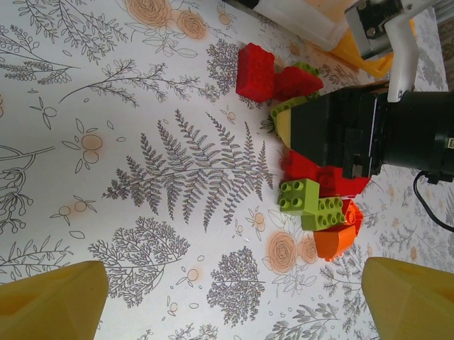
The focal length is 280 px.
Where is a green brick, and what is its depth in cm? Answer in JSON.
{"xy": [299, 200], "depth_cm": 25.6}
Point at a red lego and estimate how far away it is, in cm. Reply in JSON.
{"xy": [256, 61], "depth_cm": 26.1}
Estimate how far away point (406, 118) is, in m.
0.185
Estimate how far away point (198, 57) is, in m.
0.250
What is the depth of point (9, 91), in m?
0.164
